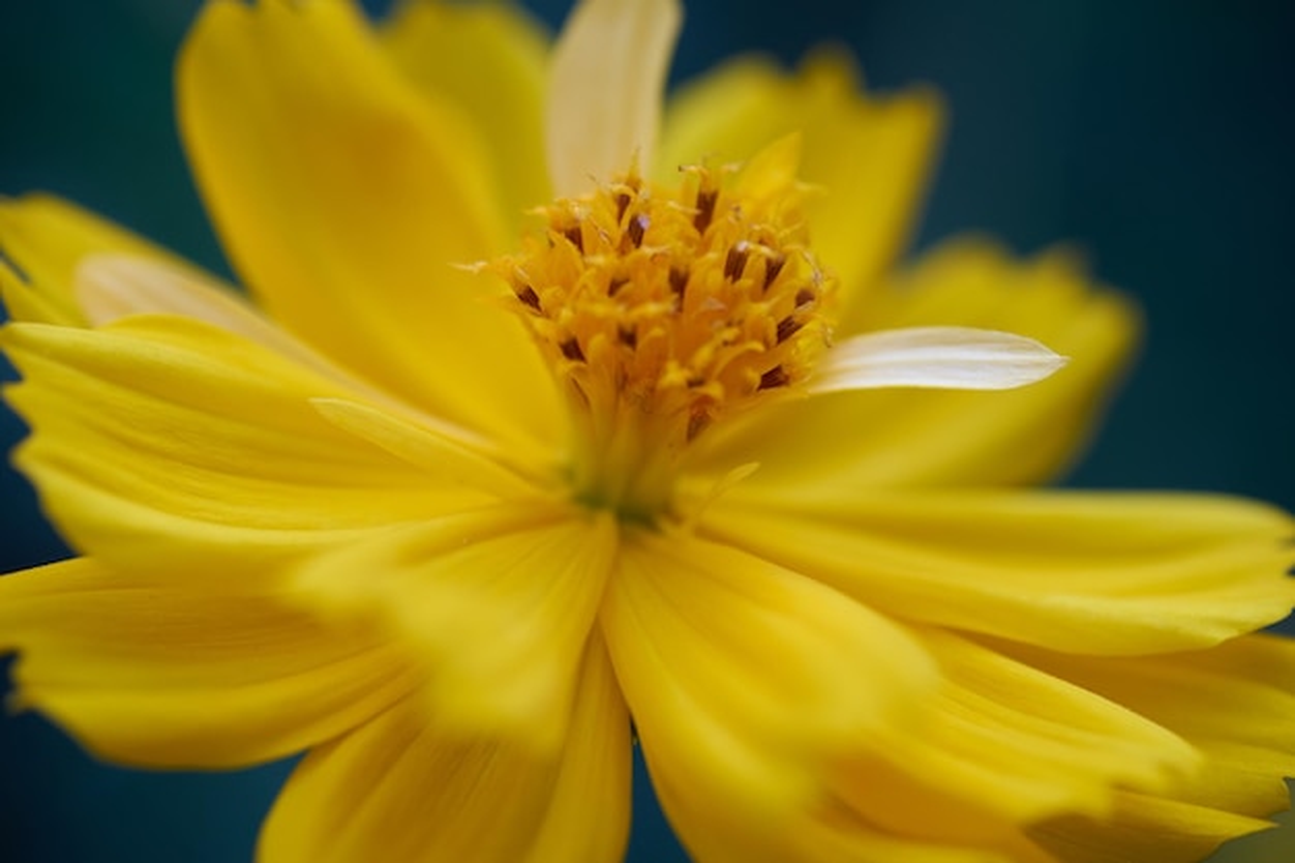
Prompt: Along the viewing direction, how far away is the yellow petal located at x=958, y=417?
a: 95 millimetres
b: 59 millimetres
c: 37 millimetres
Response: a

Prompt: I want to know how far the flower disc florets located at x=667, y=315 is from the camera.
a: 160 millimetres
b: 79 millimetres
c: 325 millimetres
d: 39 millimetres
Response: b

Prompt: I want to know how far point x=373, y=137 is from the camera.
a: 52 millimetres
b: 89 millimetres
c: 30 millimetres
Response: b

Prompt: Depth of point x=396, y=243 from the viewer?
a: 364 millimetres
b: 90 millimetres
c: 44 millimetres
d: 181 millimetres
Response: b

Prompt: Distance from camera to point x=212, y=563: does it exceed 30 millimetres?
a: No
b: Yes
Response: b

